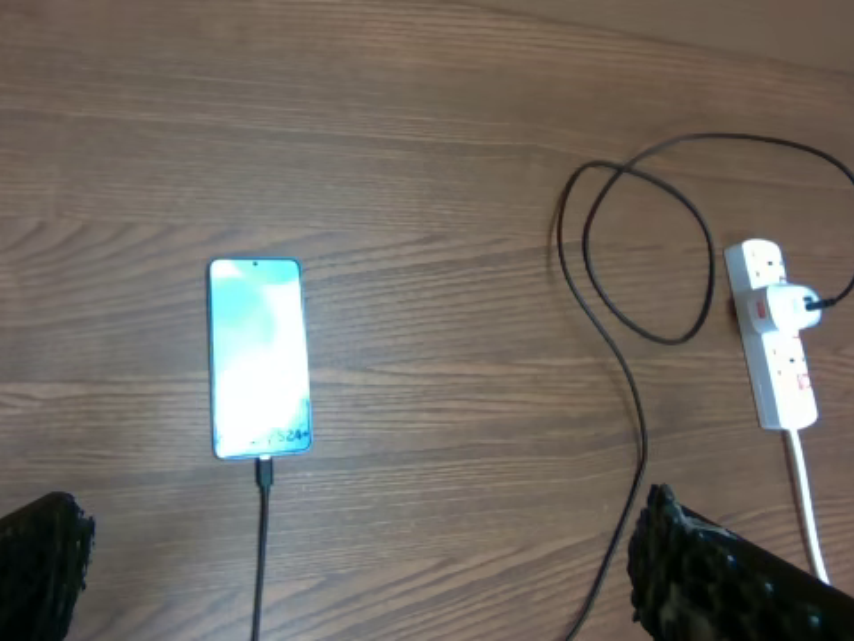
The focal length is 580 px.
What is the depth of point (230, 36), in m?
0.514
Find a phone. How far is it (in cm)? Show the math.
Position in the image: (257, 328)
Edges: (257, 259), (261, 455)
Span in the image = √((261 - 257)² + (455 - 259)²) = 196 px
Actual span ≈ 15.6 cm
Depth = focal length × actual span / span in the image = 580 × 15.6 / 196 = 46.2 cm
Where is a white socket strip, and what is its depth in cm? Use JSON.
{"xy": [783, 399], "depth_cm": 60.6}
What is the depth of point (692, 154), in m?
0.669
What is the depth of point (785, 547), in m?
0.603
